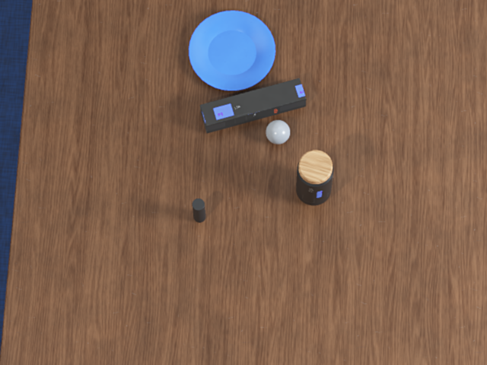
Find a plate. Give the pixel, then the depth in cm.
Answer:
(231, 50), 323.0 cm

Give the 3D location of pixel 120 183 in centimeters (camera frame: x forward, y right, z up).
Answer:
(315.6, -21.8, -0.2)

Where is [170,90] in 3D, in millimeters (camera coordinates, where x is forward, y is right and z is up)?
(3211, -133, 167)

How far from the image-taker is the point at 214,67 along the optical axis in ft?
10.566

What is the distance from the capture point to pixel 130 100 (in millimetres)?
3206

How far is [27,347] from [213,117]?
519 millimetres

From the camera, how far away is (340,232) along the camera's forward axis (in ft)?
10.247

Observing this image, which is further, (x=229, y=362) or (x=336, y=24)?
(x=336, y=24)

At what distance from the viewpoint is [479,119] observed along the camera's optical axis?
3188 mm

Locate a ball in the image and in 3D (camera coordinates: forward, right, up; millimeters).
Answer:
[278, 131], at (3139, 61, 89)

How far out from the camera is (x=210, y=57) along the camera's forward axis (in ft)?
10.586

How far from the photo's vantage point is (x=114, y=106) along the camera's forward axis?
320.3 cm

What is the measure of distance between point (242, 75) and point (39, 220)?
0.449m

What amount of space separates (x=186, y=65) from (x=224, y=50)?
73 mm

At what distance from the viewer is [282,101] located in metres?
3.159

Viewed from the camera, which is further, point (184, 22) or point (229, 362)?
point (184, 22)

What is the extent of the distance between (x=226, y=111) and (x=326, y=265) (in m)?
0.326

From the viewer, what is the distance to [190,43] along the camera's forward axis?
3.224 meters
